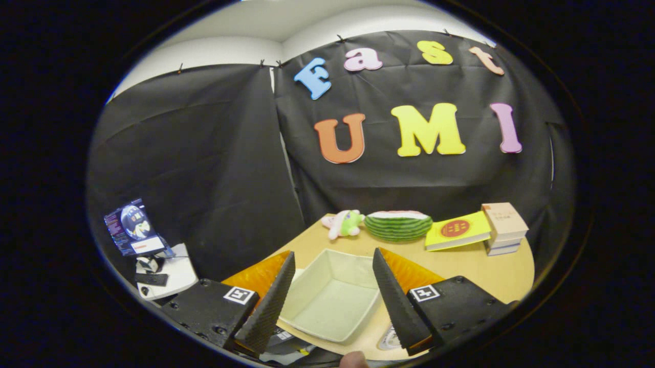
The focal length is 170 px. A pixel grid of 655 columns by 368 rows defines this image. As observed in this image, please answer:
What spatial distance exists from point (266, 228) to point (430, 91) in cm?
134.3

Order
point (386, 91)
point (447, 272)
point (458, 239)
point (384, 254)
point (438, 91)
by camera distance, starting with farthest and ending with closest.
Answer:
point (386, 91) > point (438, 91) > point (458, 239) > point (447, 272) > point (384, 254)

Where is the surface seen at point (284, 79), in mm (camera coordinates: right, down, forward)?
(-338, -857, 890)

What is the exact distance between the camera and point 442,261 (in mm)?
425

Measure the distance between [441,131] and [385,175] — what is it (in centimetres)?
40.1

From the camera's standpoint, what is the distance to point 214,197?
2.587 feet

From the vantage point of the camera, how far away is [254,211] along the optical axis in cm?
96.6

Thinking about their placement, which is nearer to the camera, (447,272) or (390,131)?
(447,272)

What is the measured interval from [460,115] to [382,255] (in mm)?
825

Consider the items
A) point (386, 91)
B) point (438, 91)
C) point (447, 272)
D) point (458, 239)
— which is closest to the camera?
point (447, 272)

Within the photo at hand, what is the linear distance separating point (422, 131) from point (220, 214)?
4.024 feet

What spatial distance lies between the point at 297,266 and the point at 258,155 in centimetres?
77.3

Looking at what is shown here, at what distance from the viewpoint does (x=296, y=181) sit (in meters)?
1.12

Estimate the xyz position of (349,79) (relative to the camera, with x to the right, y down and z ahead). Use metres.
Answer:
(0.097, -0.669, 0.722)

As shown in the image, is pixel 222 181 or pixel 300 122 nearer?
pixel 222 181

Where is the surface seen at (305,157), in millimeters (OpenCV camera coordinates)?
(-165, -201, 1009)

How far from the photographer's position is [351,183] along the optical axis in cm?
93.8

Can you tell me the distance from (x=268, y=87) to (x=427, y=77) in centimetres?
101.8

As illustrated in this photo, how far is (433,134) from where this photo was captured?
0.64 metres

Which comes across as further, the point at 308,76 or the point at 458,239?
the point at 308,76

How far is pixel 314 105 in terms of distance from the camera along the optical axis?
88.7 centimetres

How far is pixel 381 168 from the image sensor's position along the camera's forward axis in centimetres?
83.2

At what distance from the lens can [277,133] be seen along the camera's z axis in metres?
1.02
